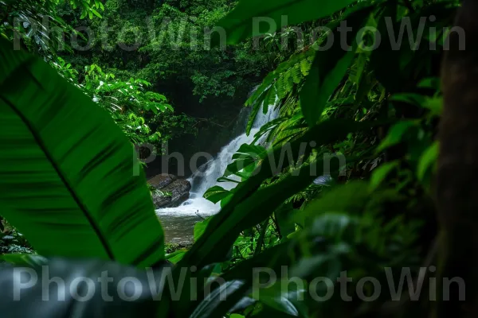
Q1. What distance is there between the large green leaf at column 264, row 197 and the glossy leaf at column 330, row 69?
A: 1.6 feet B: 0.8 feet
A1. A

